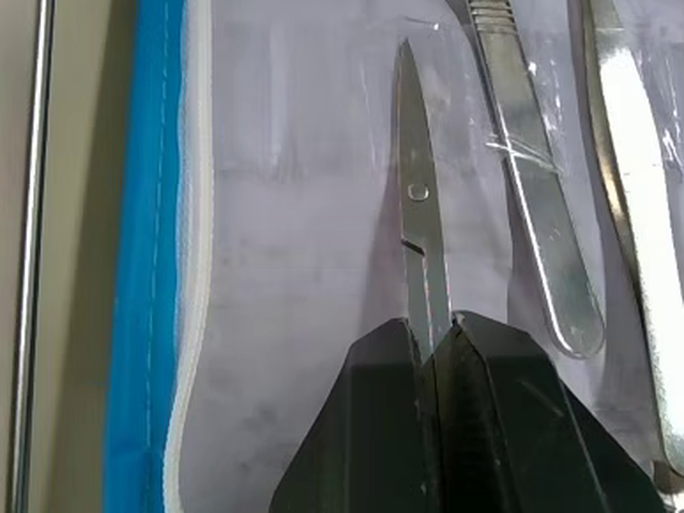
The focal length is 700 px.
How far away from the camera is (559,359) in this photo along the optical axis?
0.12 m

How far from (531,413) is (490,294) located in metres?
0.05

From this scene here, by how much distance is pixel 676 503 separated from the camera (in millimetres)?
109

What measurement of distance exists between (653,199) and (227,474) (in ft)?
0.29

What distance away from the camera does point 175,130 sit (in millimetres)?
125

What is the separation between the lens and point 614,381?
0.12 m

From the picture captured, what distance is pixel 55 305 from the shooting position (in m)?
0.13

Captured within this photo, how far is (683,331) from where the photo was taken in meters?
0.12

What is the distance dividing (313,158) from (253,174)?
11 millimetres

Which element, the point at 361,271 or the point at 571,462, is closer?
the point at 571,462

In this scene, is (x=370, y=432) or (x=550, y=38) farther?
(x=550, y=38)

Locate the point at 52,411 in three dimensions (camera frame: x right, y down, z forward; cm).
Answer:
(-5.0, 2.7, 12.0)

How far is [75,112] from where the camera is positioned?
0.450ft

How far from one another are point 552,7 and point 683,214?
0.162 ft

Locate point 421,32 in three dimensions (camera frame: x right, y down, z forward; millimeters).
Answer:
(16, -43, 135)

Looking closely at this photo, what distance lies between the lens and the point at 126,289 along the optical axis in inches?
4.55

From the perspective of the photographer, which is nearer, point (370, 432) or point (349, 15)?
point (370, 432)

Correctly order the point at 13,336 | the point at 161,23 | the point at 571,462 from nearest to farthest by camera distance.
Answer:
the point at 571,462 → the point at 13,336 → the point at 161,23

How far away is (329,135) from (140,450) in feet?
0.21

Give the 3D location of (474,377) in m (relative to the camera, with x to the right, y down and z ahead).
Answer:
(0.015, 0.013, 0.077)

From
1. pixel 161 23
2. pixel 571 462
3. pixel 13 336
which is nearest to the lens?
pixel 571 462

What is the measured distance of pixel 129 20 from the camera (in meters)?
0.14
